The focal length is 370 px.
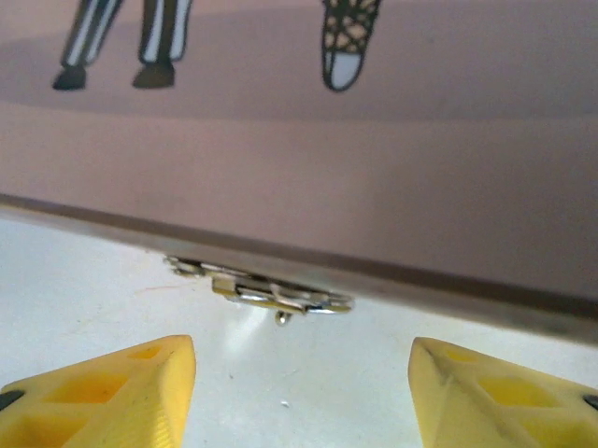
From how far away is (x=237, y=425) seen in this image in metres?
0.12

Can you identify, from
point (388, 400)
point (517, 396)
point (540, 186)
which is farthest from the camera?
point (388, 400)

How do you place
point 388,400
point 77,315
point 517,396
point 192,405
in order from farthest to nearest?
point 77,315, point 192,405, point 388,400, point 517,396

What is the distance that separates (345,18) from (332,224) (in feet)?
0.07

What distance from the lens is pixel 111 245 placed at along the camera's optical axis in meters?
0.15

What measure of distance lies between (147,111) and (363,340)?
93mm

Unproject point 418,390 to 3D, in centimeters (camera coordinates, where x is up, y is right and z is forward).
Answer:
(-3.9, 2.8, 8.5)

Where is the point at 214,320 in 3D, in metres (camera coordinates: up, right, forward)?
(-0.035, -0.030, 0.133)

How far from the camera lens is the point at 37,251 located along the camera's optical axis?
171 millimetres

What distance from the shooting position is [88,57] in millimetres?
50

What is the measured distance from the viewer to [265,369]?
123 millimetres

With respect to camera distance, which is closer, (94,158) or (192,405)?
(94,158)

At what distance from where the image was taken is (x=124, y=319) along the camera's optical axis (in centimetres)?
14.7

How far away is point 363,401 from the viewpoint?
0.11 metres

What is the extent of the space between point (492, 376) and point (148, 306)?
0.12 metres

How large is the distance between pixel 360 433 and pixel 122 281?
10.7cm

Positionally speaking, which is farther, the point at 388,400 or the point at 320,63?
the point at 388,400

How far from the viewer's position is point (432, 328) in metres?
0.11

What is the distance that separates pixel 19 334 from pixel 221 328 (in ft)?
0.36

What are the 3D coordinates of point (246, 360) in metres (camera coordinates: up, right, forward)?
(-0.047, -0.018, 0.126)

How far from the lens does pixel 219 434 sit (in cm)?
12.6

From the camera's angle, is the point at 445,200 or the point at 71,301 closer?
the point at 445,200
